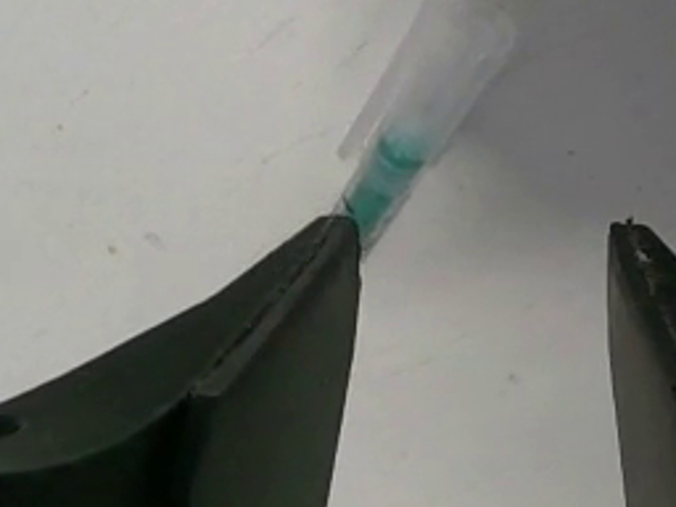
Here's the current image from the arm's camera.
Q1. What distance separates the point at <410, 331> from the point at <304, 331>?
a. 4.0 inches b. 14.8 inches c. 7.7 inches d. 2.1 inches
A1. a. 4.0 inches

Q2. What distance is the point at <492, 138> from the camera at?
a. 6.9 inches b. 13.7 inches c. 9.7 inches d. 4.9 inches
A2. a. 6.9 inches

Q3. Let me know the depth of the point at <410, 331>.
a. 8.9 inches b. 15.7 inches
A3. a. 8.9 inches

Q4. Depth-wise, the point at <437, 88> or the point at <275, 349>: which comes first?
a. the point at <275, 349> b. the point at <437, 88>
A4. a. the point at <275, 349>

